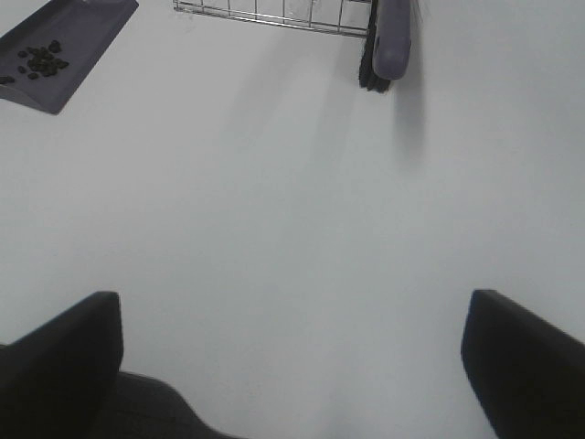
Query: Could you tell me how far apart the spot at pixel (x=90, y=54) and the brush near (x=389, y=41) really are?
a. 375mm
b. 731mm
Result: a
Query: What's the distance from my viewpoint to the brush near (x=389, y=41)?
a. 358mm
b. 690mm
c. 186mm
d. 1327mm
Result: a
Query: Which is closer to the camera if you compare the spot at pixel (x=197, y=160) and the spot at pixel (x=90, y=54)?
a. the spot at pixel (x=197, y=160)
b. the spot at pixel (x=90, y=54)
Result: a
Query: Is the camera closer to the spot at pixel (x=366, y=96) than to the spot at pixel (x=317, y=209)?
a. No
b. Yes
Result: a
